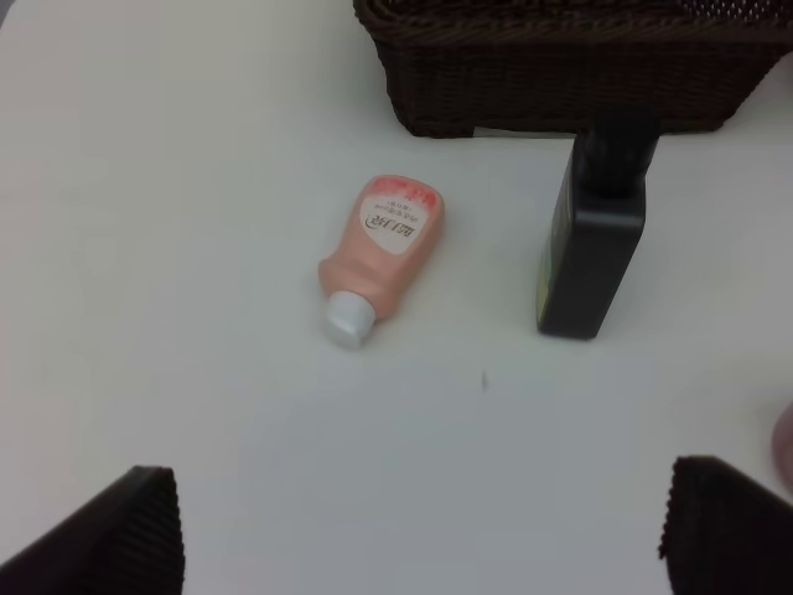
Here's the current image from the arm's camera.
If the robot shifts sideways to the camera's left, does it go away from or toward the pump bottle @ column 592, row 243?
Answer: away from
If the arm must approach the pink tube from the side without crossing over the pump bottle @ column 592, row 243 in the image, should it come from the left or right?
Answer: left
